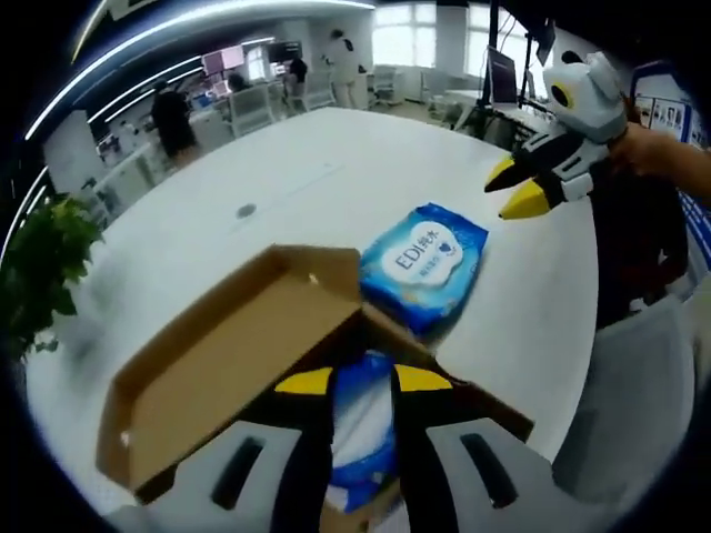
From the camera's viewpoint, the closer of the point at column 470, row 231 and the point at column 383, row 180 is the point at column 470, row 231.
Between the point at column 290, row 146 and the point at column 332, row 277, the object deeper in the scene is the point at column 290, row 146.
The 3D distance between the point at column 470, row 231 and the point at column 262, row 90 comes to 266 cm.
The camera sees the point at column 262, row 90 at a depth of 181 cm.
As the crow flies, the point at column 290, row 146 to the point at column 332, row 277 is 58 cm.
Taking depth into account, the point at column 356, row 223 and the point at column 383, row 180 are 14 cm apart.
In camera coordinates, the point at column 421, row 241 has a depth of 27 cm.
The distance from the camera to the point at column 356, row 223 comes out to 35 cm.
